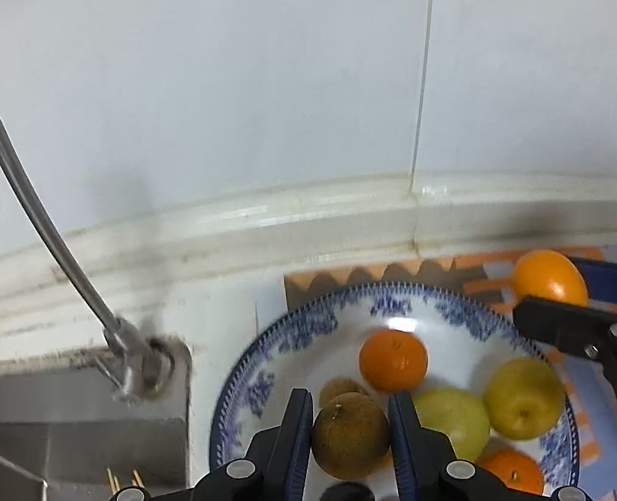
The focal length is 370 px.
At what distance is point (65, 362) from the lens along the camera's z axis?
0.843 feet

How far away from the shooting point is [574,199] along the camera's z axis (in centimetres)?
28.2

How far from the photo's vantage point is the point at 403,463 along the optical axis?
7.5 cm

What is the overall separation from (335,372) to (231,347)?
0.248 feet

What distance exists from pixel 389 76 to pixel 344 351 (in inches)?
7.12

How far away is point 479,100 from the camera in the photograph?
0.231 meters

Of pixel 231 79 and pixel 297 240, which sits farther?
pixel 297 240

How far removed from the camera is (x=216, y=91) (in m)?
0.215

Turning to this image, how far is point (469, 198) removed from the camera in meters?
0.280

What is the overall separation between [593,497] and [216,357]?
26.4 centimetres

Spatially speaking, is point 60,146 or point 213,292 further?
point 213,292

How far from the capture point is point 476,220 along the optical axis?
0.948 feet

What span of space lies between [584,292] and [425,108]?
0.553 ft

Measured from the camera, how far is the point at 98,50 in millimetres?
180

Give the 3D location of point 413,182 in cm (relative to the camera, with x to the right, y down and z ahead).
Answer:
(8.0, -5.4, 27.8)

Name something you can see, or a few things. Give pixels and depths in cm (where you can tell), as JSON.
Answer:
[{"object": "tiled wall", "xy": [293, 96], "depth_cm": 22.4}, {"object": "blue-patterned white plate", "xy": [293, 331], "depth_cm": 23.4}, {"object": "steel sink", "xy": [22, 451]}, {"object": "curved tap", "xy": [52, 234], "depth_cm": 15.3}, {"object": "brown-green round fruit", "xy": [350, 436], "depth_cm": 9.8}]

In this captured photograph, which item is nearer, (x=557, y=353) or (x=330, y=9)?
(x=330, y=9)

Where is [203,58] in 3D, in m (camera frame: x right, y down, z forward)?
(-0.066, -0.118, 0.199)
